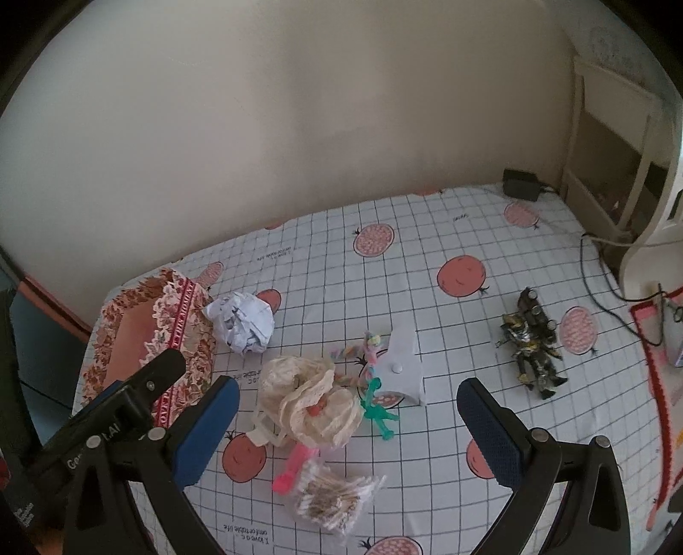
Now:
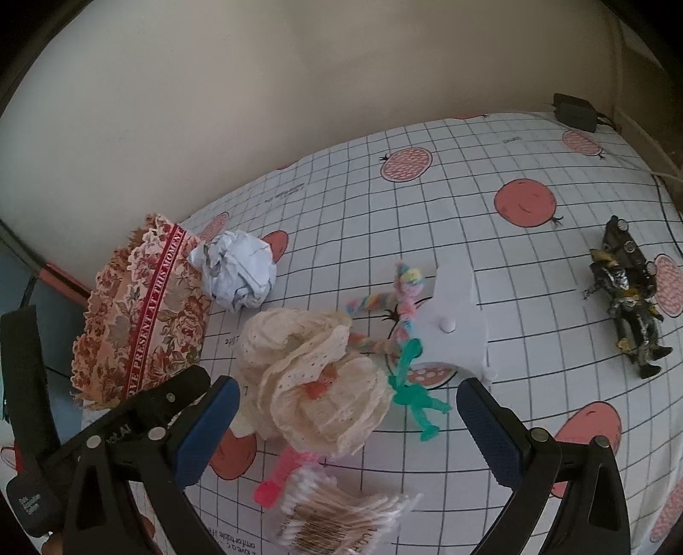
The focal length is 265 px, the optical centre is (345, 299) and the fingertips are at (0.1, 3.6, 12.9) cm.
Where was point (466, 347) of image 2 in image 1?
[409, 381]
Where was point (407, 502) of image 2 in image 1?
[377, 481]
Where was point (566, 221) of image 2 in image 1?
[491, 290]
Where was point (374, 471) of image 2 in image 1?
[353, 463]
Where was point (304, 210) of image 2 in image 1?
[292, 273]
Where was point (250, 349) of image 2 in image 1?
[269, 385]
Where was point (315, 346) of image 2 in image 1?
[315, 383]
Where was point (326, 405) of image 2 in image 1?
[324, 419]
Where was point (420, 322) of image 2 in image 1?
[379, 366]
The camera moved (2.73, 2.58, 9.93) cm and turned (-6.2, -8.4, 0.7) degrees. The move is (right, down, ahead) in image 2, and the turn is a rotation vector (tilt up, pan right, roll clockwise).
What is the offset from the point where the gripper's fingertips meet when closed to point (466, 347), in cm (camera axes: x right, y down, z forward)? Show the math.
Match in image 1: (409, 381)
Lens distortion: too large to triangulate
Depth ≈ 15.1 cm
Right of the camera ≈ 7.6 cm
Down from the camera ≈ 3.0 cm
Offset = (right, down, depth) − fingertips = (7.6, 3.0, 15.1) − (0.1, 3.6, 12.9) = (7.5, -0.6, 2.2) cm
Would closing now pinch that exact spot? no
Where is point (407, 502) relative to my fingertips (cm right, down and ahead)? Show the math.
Match in image 1: (377, 481)
Lens distortion: noticeable, but triangulation still works here
Without the rotation = (377, 481) rotated by (6.2, 8.4, -0.7) degrees = (416, 445)
Disparity in y = 445 − 502 = -57 px
Pixels from centre = 445 − 299 = 146 px
Depth = (focal length × move down − pixels from centre × move ahead) / disparity = (265 × 2.58 − 146 × 9.93) / (-57) = (683.7 − 1449.78) / (-57) = -766.08 / (-57) = 13.4 cm
Right of the camera ≈ 4.1 cm
Down from the camera ≈ 13.5 cm
Offset = (right, down, depth) − fingertips = (4.1, 13.5, 13.4) − (0.1, 3.6, 12.9) = (4.0, 9.9, 0.5) cm
Would closing now pinch that exact spot? no
